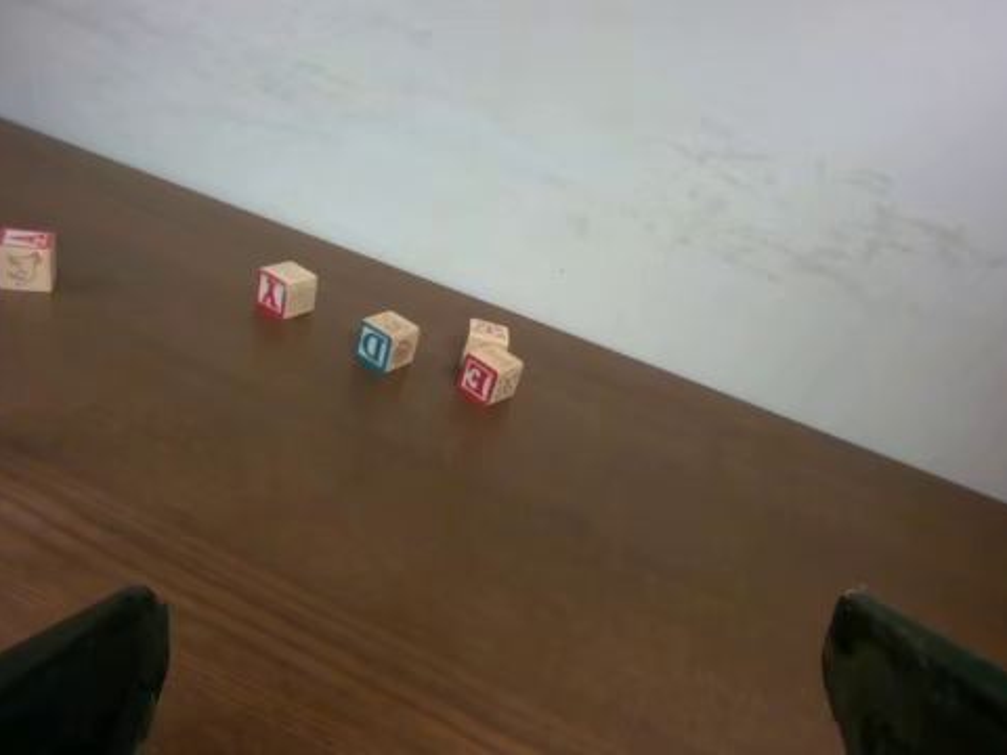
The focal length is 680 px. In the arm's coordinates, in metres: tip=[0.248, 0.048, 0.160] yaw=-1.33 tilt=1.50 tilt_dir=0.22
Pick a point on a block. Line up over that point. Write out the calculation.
Block: at (389, 334)
Where the gripper would land: below the picture
Offset right in the picture ≈ -0.038 m
Offset up in the picture ≈ 0.356 m
Picture right, in the arm's axes = (cos(yaw), sin(yaw)) = (cos(-1.33), sin(-1.33)) = (0.238, -0.971)
Picture up, in the arm's axes = (-sin(yaw), cos(yaw)) = (0.971, 0.238)
Move = offset right * picture right + offset up * picture up = -0.038 * (0.238, -0.971) + 0.356 * (0.971, 0.238) = (0.337, 0.122) m
Target = tip + move = (0.248, 0.048) + (0.337, 0.122) = (0.585, 0.170) m
Distance to move = sqrt(0.337^2 + 0.122^2) = 0.358 m
Lined up before the move (within 0.02 m)? 0.358 >= 0.02, so no
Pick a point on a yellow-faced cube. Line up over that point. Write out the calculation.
Yellow-faced cube: at (487, 334)
Where the gripper would land: below the picture
Offset right in the picture ≈ 0.031 m
Offset up in the picture ≈ 0.396 m
Picture right, in the arm's axes = (cos(yaw), sin(yaw)) = (cos(-1.33), sin(-1.33)) = (0.238, -0.971)
Picture up, in the arm's axes = (-sin(yaw), cos(yaw)) = (0.971, 0.238)
Move = offset right * picture right + offset up * picture up = 0.031 * (0.238, -0.971) + 0.396 * (0.971, 0.238) = (0.392, 0.064) m
Target = tip + move = (0.248, 0.048) + (0.392, 0.064) = (0.640, 0.112) m
Distance to move = sqrt(0.392^2 + 0.064^2) = 0.397 m
Lined up before the move (within 0.02 m)? 0.397 >= 0.02, so no
